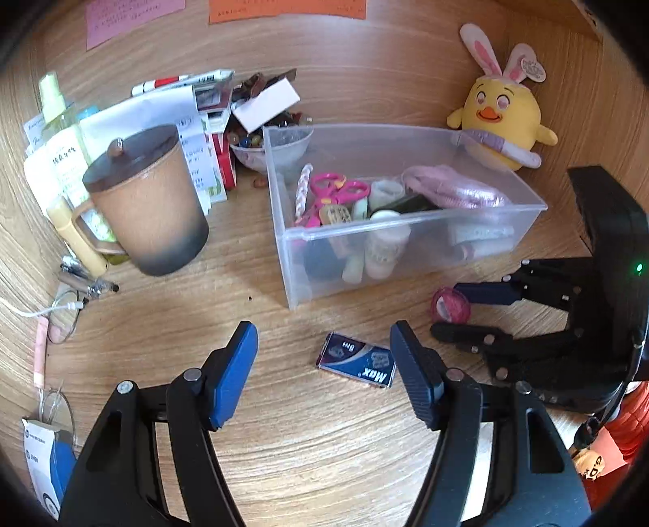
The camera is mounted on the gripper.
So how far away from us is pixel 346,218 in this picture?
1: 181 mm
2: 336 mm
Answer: 1
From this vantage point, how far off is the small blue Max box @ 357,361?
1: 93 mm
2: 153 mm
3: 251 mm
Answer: 2
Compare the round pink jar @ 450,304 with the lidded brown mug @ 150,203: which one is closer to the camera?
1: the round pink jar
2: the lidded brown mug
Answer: 2
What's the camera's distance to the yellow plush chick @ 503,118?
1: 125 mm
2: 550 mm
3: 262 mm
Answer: 3
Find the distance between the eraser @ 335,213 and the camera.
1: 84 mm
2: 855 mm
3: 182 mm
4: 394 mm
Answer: 3
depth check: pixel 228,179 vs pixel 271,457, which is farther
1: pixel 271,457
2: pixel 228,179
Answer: 2
